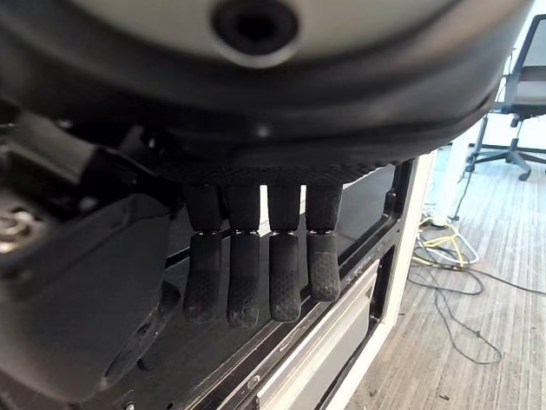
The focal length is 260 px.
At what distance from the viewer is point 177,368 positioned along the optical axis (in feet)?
0.545

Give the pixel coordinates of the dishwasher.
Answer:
(344, 286)

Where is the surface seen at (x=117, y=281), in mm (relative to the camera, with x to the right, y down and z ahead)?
(-40, 20, 66)

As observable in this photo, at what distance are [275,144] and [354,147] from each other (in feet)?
0.062

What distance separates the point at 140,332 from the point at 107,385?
0.055ft

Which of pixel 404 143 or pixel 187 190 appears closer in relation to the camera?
pixel 404 143

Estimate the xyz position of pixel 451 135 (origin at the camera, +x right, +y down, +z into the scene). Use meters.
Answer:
(0.043, -0.016, 0.063)

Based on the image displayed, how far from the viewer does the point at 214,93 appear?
4.9 cm

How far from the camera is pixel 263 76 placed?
47 millimetres

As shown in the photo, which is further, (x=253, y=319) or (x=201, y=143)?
(x=253, y=319)

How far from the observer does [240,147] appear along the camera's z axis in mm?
63

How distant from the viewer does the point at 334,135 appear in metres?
0.059

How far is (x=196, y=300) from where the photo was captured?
0.368ft

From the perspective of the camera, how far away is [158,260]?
8.1 centimetres

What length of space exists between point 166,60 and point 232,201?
8.6 centimetres

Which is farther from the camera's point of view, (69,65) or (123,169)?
(123,169)

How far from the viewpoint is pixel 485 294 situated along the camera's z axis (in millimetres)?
1274

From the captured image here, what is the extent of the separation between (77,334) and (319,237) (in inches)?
4.10
